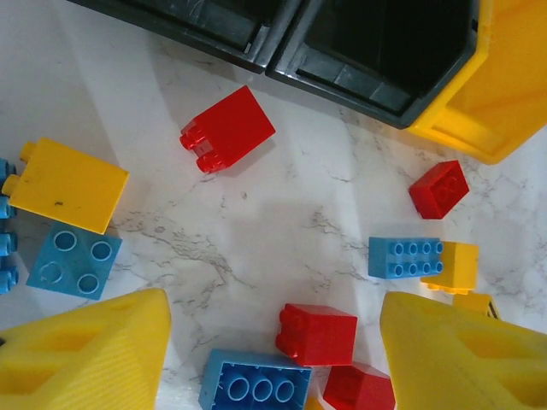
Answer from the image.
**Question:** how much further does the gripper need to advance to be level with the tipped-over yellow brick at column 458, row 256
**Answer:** 0.150 meters

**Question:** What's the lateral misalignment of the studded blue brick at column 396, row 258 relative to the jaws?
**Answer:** right: 0.092 meters

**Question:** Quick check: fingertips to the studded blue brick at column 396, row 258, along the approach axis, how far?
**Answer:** 0.136 meters

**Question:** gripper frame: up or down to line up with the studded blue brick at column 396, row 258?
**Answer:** down

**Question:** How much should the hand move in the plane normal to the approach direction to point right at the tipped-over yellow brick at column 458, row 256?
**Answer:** right: 0.149 meters, then down: 0.099 meters

